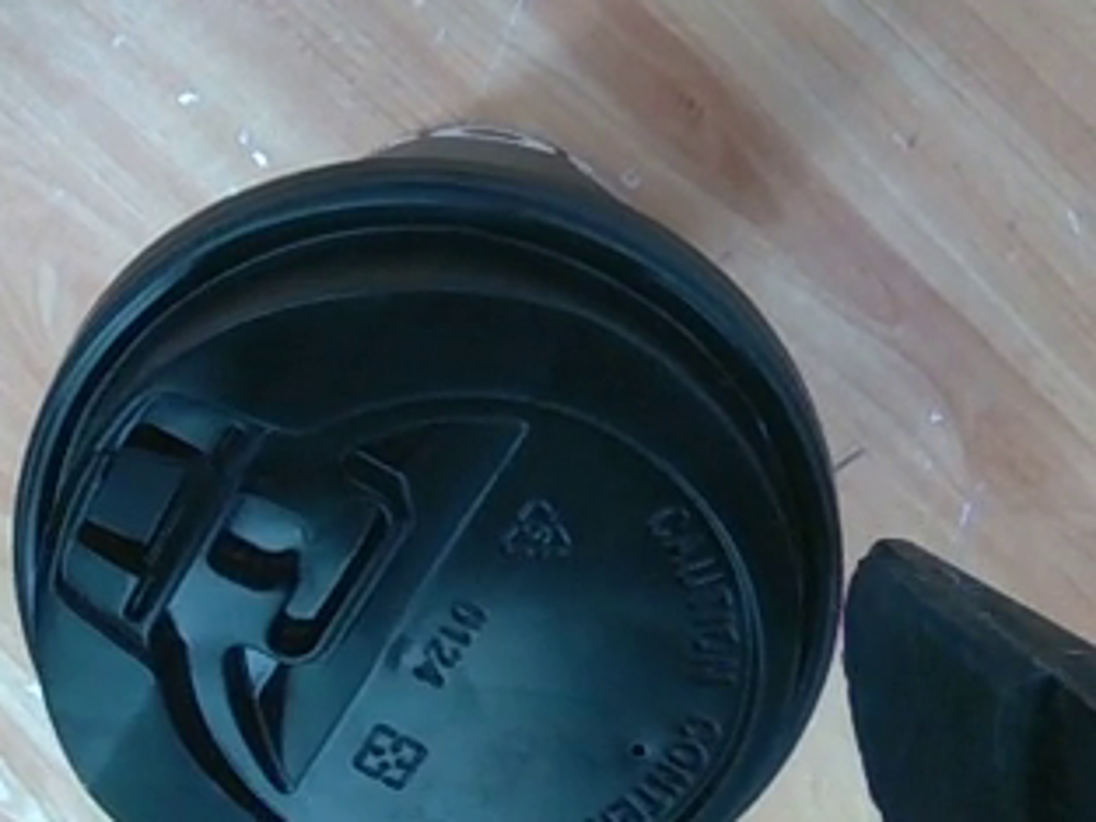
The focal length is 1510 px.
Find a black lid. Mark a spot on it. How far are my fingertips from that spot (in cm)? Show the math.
Where the fingertips would meet: at (390, 555), depth: about 14.9 cm
Black lid: at (428, 540), depth: about 14.1 cm
Forward = object depth - fingertip depth = 14.1 - 14.9 = -0.8 cm
Right of the fingertips: about 0.4 cm
Down from the fingertips: about -0.2 cm
Straight-line distance = sqrt(forward^2 + right^2 + down^2) = sqrt((-0.8)^2 + 0.4^2 + (-0.2)^2) = 0.9 cm
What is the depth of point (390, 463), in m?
0.14
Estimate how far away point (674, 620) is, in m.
0.14
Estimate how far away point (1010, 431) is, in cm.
26.5
